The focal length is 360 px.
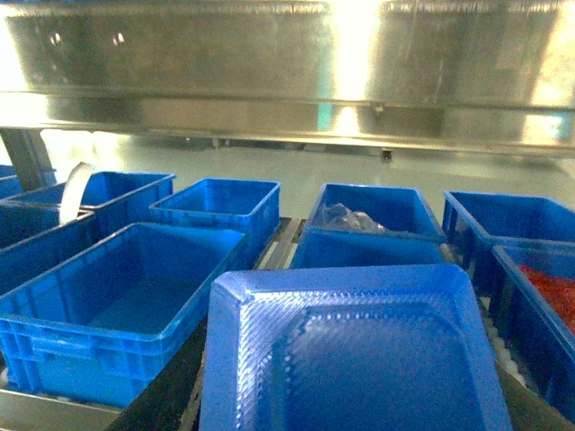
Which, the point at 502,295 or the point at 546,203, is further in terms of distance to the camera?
the point at 546,203

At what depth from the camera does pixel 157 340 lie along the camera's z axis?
0.503m

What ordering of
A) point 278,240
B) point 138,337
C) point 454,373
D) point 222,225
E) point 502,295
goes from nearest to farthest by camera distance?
1. point 454,373
2. point 138,337
3. point 502,295
4. point 222,225
5. point 278,240

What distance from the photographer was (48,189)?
3.987 feet

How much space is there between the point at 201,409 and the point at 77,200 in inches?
42.57

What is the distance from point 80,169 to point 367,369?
1.115m

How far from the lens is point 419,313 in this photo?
2.54 inches

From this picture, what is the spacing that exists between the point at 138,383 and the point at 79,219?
589mm

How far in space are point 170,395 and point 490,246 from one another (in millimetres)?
941

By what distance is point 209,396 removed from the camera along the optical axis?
62 millimetres

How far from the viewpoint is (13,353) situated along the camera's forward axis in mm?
565

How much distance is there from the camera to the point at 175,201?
3.884ft

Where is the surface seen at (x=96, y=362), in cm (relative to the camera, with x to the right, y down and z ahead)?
(-30.3, 21.1, 54.2)

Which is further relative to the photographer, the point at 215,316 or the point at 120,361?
the point at 120,361

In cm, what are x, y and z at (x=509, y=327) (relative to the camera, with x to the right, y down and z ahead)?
(44.9, 22.0, 75.8)

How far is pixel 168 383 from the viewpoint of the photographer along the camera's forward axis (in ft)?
0.212

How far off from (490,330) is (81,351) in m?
0.812

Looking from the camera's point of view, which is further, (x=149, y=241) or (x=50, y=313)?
(x=149, y=241)

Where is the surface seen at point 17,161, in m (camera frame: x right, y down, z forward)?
(-1.011, -0.226, 1.294)

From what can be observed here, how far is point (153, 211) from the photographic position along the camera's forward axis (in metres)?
1.043

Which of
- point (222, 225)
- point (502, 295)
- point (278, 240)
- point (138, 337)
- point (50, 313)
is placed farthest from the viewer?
point (278, 240)

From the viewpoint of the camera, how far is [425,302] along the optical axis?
0.065 metres

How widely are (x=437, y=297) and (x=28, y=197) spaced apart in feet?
4.586
